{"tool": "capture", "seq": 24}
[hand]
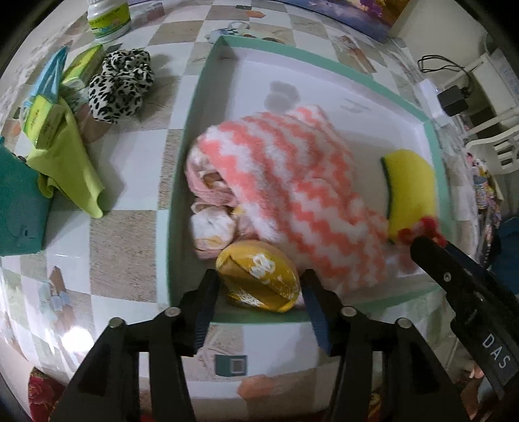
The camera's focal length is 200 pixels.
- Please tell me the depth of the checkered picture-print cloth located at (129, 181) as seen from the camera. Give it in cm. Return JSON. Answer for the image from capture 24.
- {"result_cm": 12.7}
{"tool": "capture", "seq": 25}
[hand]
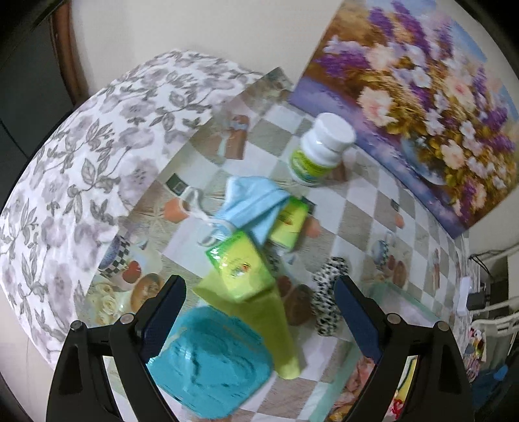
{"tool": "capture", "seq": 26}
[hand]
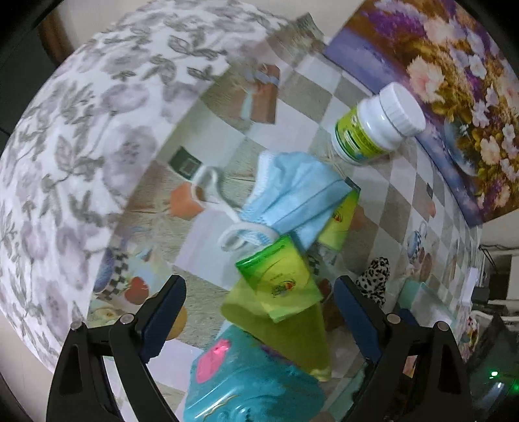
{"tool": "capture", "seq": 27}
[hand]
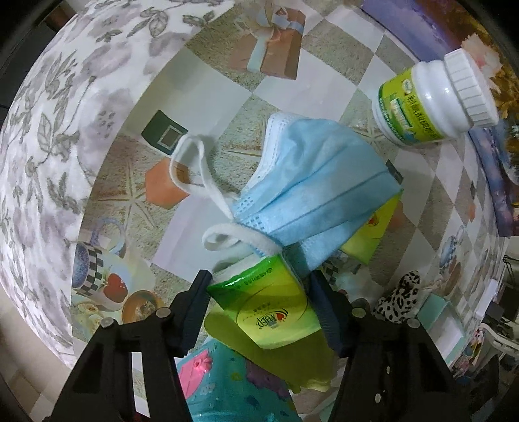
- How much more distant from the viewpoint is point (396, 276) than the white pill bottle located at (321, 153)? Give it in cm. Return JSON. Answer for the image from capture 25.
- {"result_cm": 5.8}
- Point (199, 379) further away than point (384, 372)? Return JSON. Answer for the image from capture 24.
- {"result": true}
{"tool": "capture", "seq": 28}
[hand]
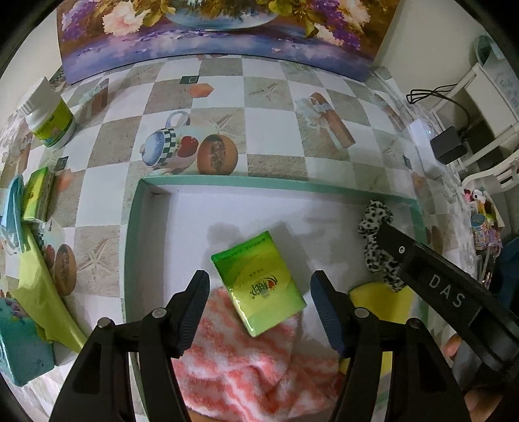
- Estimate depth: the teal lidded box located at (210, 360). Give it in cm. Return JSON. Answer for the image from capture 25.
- {"result_cm": 11.0}
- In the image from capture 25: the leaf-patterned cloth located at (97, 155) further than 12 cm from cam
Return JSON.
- {"result": true}
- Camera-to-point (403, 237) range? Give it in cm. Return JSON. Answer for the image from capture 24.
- {"result_cm": 13.9}
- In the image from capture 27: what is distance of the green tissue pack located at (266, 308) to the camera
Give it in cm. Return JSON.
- {"result_cm": 10.5}
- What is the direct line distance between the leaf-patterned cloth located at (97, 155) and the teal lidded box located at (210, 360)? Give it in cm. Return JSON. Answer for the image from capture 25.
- {"result_cm": 31.6}
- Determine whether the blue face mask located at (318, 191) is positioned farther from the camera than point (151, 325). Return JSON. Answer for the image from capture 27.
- {"result": true}
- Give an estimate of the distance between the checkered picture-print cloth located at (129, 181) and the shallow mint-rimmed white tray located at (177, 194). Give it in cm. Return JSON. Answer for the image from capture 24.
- {"result_cm": 5.5}
